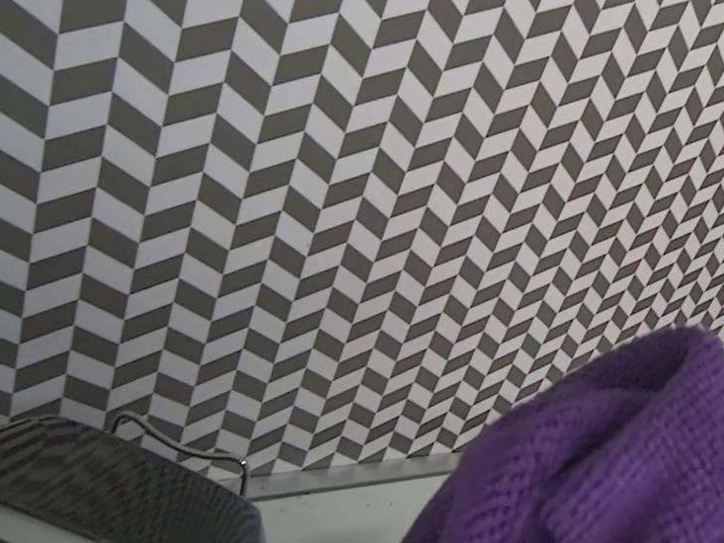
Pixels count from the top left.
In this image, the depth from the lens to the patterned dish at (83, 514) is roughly 39.5 centimeters.
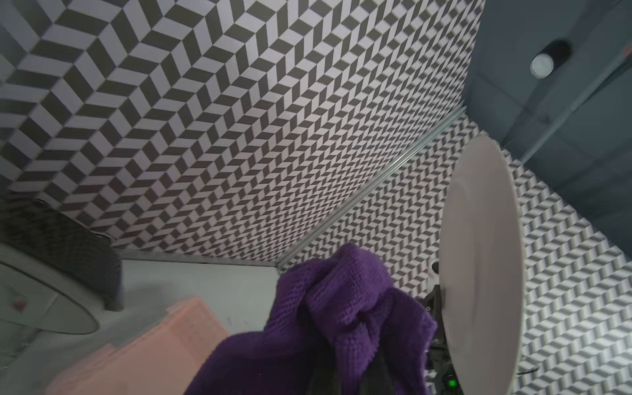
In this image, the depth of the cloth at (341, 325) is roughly 7.7 centimeters.
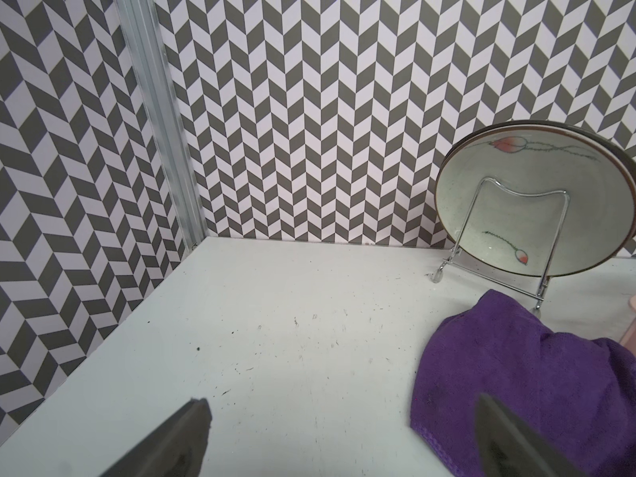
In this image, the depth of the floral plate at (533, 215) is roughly 28.8 centimeters.
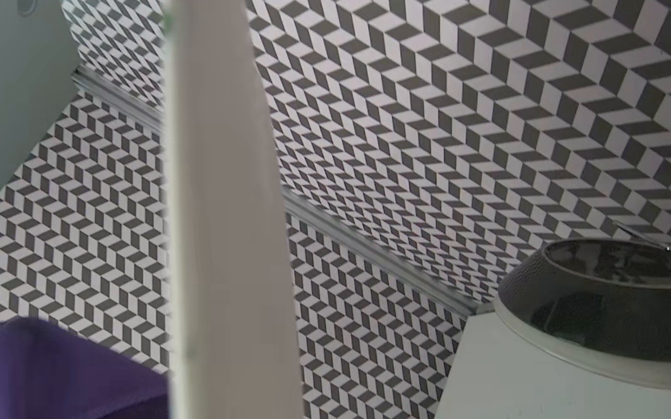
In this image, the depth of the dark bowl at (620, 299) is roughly 39.8 centimeters.
